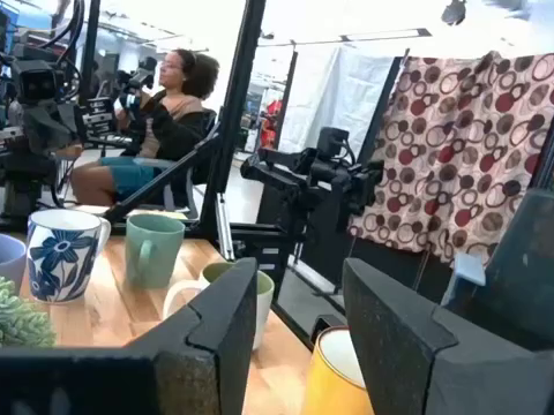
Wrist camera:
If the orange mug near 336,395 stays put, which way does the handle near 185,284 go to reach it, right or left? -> Right
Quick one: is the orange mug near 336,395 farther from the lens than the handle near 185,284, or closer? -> Closer
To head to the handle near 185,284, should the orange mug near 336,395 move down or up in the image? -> Up
